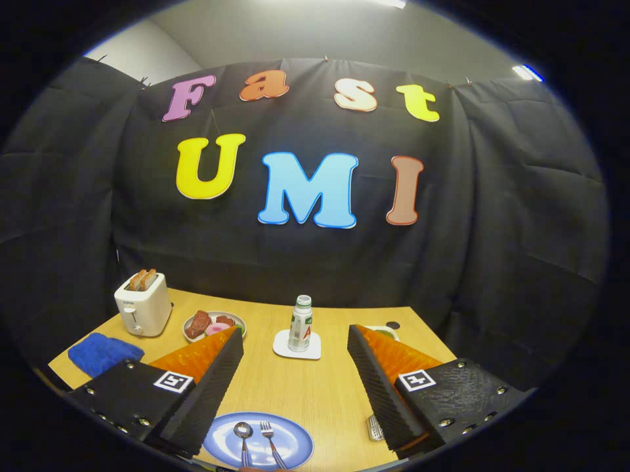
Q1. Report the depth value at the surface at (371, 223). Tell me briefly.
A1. Approximately 77.4 cm.

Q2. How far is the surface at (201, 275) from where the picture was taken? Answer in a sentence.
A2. That's 80.6 cm.

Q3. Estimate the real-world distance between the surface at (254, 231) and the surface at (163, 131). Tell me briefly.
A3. About 73.2 cm.

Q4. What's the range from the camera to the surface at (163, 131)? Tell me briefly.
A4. Roughly 69.8 cm from the viewpoint.

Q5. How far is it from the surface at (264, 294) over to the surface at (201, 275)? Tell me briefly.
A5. About 28.9 cm apart.

